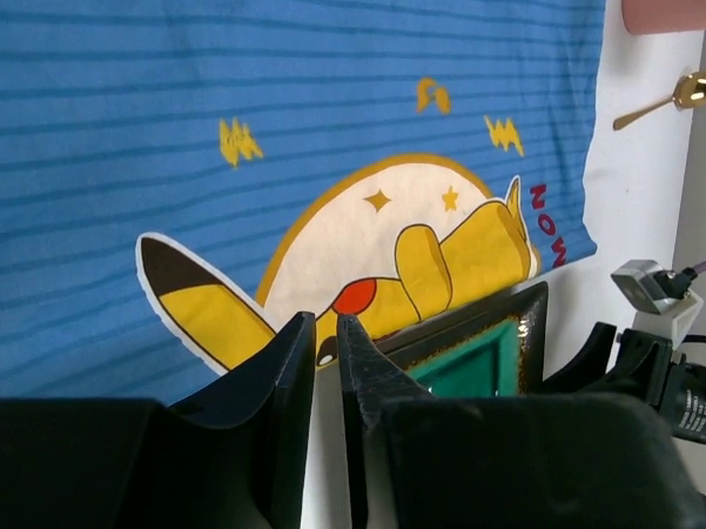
I want to know the distance between the gripper fingertips and the pink cup near <656, 6>. Use inches. Digits only. 17.5
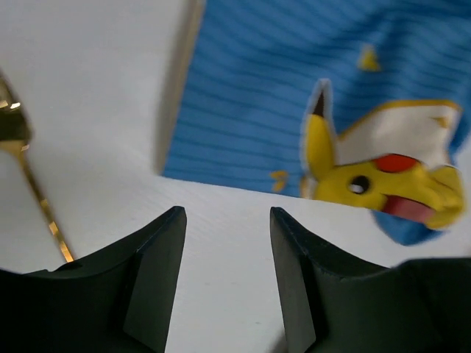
I want to know the distance between the gripper fingertips and the gold fork near <15, 132>. Use inches. Digits only. 5.1
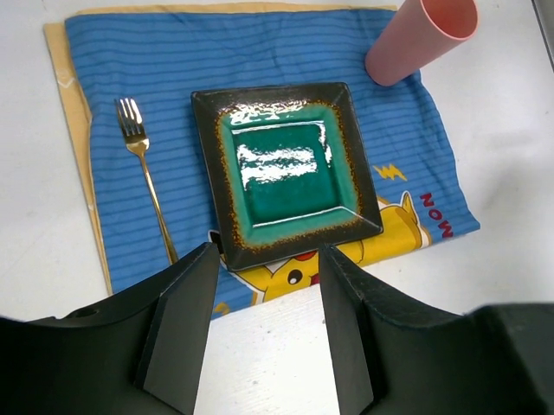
I want to know the distance between the gripper fingertips and the gold fork near <130, 118>. Use inches. Digits only. 11.6
